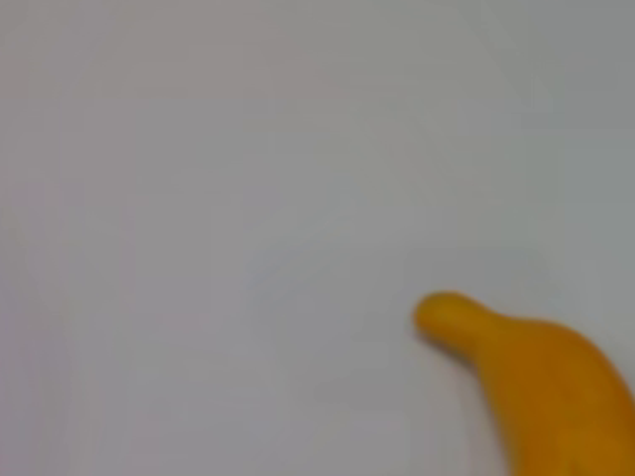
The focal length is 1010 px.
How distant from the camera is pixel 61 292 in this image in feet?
1.17

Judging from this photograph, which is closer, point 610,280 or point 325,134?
point 610,280

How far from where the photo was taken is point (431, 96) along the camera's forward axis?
419mm

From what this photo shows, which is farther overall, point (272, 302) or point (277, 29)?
point (277, 29)

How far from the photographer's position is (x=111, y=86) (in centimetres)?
44.2

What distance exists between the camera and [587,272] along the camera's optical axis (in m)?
0.34

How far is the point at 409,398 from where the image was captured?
1.023ft

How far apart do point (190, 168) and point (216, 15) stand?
0.11 metres

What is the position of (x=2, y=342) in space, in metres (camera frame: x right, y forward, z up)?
(-0.103, 0.342, -0.034)

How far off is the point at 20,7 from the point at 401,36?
0.19m

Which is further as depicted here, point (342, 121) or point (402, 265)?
point (342, 121)

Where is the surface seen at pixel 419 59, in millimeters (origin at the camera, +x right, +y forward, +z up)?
(45, 438, 78)

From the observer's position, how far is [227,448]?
305mm

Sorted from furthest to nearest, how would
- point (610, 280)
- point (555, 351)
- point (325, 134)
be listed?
point (325, 134)
point (610, 280)
point (555, 351)

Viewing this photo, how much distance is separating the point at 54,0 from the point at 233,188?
0.17 meters

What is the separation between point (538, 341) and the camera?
29.2 cm

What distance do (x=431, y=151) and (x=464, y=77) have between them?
51 mm

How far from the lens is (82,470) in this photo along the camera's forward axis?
0.997 ft

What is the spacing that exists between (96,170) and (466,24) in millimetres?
178

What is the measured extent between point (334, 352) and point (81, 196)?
12.7 cm

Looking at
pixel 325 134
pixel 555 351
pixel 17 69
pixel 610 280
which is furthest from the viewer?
pixel 17 69

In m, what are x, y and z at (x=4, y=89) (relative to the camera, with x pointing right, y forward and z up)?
(-0.136, 0.446, 0.065)

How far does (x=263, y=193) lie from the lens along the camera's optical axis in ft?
1.26
